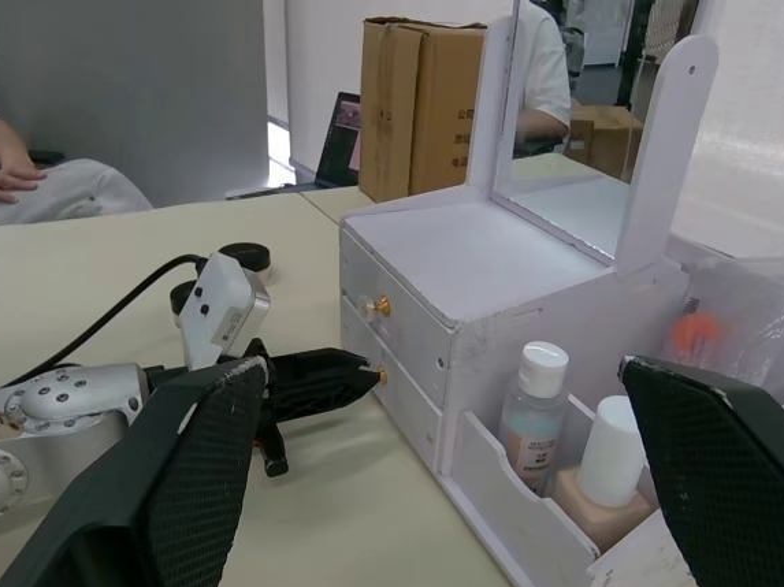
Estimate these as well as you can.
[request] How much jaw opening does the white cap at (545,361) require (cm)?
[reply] Approximately 2.1 centimeters.
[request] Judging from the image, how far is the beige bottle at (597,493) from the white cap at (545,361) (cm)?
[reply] Approximately 6.2 centimeters.
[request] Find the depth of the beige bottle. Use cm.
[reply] Approximately 23.2 centimeters.
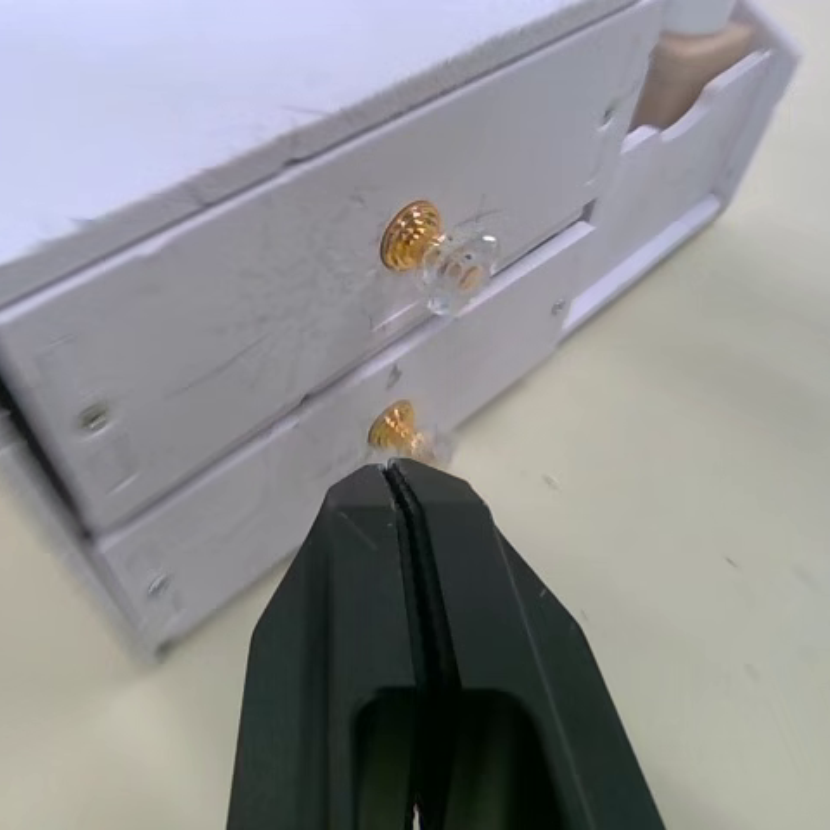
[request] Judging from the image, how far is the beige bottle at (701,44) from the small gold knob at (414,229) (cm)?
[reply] Approximately 15.6 centimeters.
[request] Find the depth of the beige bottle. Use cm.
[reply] Approximately 21.0 centimeters.
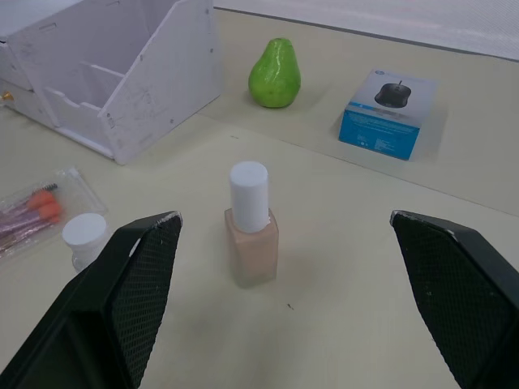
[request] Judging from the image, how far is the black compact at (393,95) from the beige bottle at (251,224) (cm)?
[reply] Approximately 26.4 centimeters.
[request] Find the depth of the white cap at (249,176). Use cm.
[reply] Approximately 18.9 centimeters.
